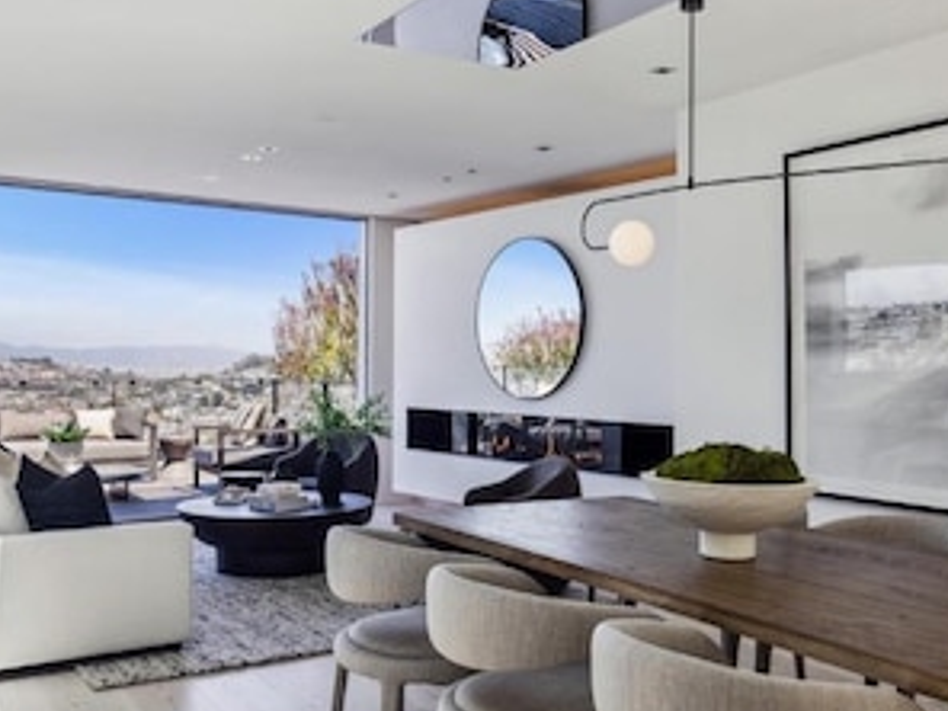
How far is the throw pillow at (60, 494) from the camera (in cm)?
441.8
